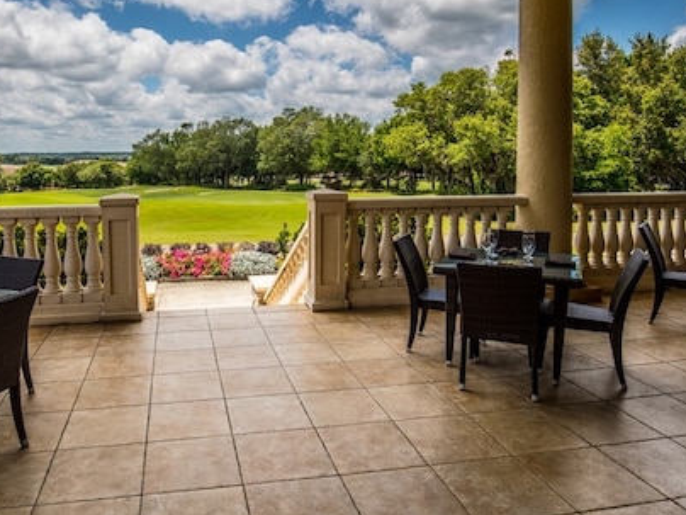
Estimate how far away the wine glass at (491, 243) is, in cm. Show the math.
Opposite edges: (490, 228), (491, 262)
True size ≈ 24.1 cm
Size in the image = √((491 − 490)² + (262 − 228)²) = 34 px
Focal length ≈ 640 px
Depth = focal length × true size / size in the image = 640 × 24.1 / 34 = 453.6 cm
